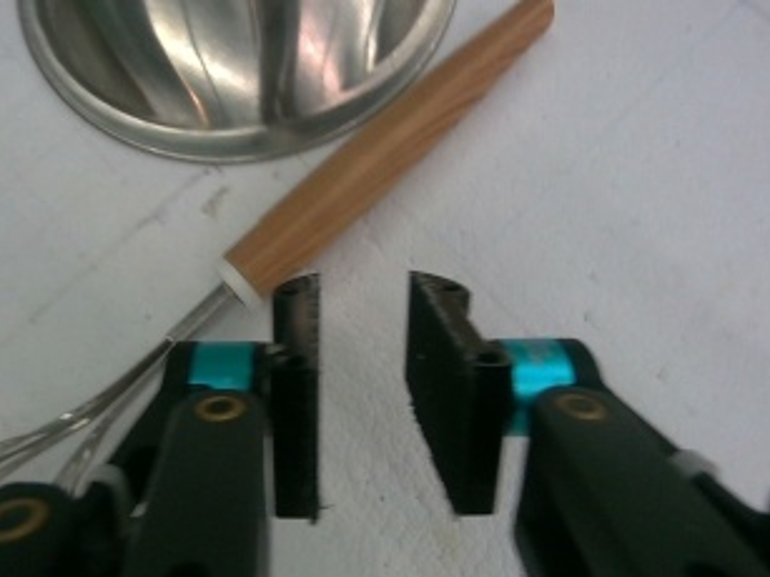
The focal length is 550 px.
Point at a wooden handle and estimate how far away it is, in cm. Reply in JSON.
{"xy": [339, 191], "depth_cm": 14.1}
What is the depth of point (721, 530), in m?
0.050
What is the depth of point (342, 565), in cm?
14.4
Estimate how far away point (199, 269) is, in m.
0.161
